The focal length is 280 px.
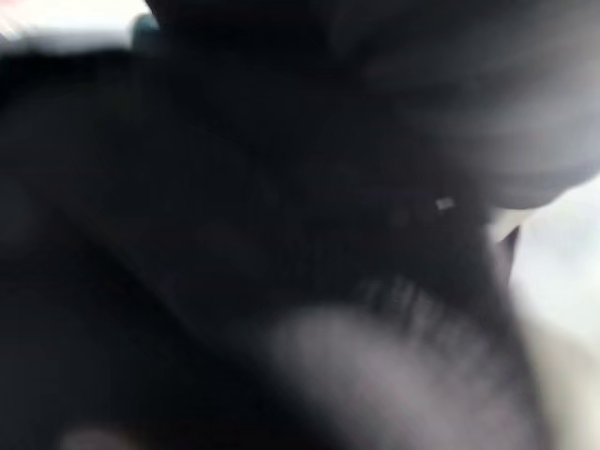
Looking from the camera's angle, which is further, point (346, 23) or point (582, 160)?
point (582, 160)

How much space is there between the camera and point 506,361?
0.308 ft

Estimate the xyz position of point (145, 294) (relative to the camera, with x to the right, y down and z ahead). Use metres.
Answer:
(-0.041, 0.015, 0.072)

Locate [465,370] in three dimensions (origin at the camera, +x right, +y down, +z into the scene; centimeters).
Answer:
(4.9, 4.2, 8.7)

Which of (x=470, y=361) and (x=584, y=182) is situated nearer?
(x=470, y=361)

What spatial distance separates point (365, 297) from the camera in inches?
3.28

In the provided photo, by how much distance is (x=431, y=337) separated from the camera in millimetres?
90

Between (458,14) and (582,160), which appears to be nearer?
(458,14)

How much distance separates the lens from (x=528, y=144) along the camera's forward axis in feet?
0.32

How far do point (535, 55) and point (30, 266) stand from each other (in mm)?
148

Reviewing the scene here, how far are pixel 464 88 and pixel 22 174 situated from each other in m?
0.16

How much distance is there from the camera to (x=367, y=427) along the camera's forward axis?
0.243 feet

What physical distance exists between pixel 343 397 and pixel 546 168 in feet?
0.34

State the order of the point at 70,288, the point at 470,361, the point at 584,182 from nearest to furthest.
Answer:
the point at 70,288
the point at 470,361
the point at 584,182

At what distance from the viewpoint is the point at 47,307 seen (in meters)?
0.07

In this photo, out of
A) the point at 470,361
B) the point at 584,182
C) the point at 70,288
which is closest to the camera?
the point at 70,288

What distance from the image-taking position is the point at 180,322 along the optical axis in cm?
7.7

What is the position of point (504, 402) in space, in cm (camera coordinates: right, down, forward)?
(6.1, 5.2, 8.7)

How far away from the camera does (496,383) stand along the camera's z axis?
0.09 meters

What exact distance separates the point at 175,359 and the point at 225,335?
0.02 meters

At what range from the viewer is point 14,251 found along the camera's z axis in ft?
0.24

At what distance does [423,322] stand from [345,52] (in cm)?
8.7

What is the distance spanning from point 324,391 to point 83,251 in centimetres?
7.3
